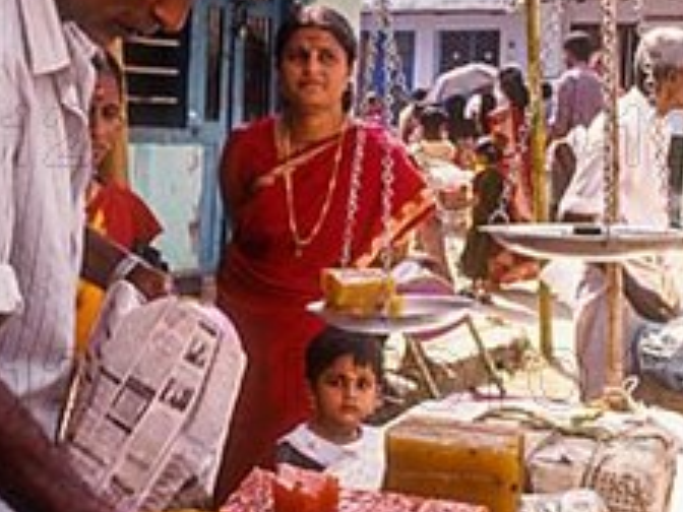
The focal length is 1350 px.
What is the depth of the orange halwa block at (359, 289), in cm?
308.2
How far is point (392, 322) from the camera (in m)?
3.004
